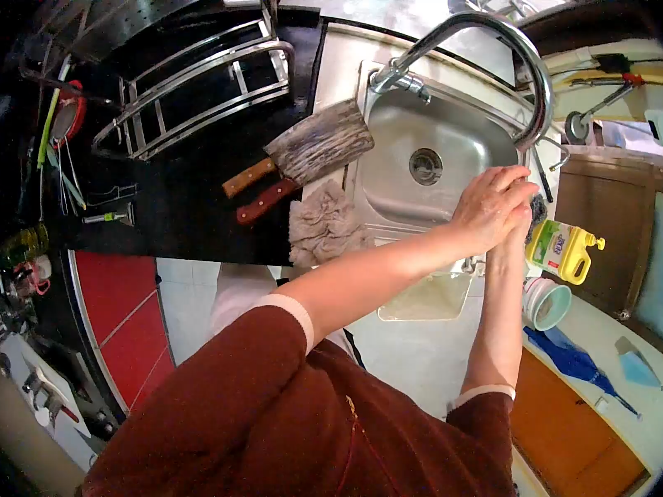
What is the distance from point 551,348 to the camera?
1.172m

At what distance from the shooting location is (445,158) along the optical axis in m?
0.654

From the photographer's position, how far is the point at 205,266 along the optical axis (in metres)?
1.261

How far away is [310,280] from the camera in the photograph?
273 millimetres

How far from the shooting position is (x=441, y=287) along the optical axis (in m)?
0.766

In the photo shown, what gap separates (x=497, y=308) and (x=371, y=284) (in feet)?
0.641

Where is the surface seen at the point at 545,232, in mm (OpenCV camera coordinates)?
(602, -53, 529)

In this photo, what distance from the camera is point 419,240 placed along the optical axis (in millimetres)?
303

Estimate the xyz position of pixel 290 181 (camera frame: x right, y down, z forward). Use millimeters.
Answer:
(-75, -122, 454)

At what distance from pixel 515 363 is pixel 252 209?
514 mm

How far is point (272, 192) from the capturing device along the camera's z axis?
0.451 metres

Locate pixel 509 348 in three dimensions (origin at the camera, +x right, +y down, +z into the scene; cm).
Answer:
(26.0, 14.3, 28.4)

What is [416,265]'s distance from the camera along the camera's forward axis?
299 mm

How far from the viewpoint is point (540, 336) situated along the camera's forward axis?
1326mm
